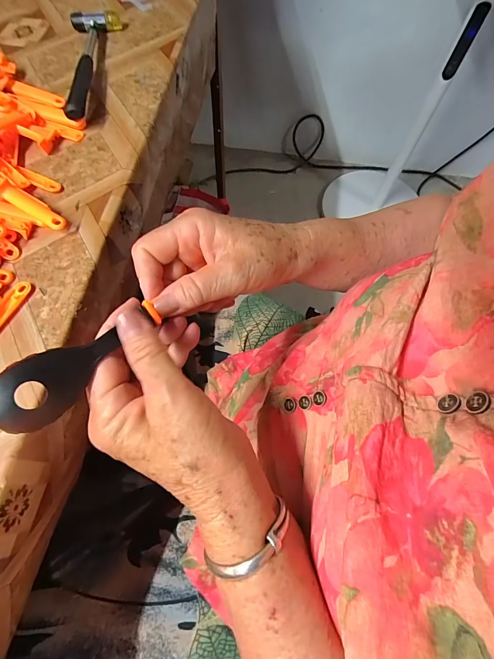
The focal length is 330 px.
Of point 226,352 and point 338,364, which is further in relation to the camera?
point 226,352

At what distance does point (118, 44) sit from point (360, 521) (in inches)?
24.35

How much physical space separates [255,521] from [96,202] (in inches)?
12.49

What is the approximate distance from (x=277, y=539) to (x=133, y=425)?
0.321 ft

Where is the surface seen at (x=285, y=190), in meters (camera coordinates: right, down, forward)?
(0.171, -0.629, 1.488)

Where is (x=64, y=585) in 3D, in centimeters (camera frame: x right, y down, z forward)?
(-19.5, 27.3, 34.8)

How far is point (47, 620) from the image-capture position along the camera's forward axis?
1.079 feet

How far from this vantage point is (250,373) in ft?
1.359

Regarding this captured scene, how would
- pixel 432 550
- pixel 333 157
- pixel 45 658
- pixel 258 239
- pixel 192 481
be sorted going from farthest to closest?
pixel 333 157
pixel 45 658
pixel 258 239
pixel 192 481
pixel 432 550

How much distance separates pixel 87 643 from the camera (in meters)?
0.325

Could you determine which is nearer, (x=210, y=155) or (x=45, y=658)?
(x=45, y=658)

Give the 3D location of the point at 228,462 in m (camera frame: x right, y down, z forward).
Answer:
(-0.010, 0.070, 0.173)

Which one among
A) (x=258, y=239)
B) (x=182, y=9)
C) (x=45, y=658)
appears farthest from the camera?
(x=182, y=9)

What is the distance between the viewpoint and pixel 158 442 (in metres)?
0.169

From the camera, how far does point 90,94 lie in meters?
0.391

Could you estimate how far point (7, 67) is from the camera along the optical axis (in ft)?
1.288

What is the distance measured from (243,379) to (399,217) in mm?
245

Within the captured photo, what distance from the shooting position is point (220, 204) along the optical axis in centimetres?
107.3

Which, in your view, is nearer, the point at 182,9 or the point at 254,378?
the point at 254,378

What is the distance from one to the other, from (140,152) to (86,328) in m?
0.213

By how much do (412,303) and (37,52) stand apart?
56.9 centimetres

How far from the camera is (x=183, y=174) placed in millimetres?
1460

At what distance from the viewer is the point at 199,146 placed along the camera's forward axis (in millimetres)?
1618
